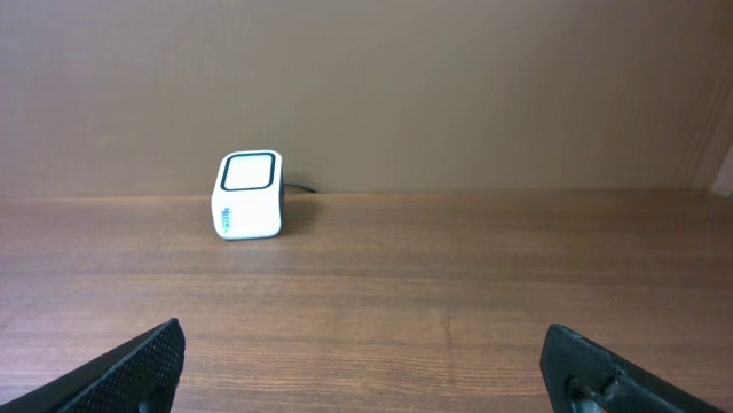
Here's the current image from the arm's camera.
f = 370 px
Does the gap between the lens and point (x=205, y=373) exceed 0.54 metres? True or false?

false

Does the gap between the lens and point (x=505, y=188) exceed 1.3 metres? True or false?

false

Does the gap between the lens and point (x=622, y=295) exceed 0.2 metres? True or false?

true

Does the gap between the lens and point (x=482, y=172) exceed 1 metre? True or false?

false

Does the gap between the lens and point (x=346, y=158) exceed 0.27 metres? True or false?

true

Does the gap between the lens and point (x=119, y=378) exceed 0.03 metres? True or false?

true

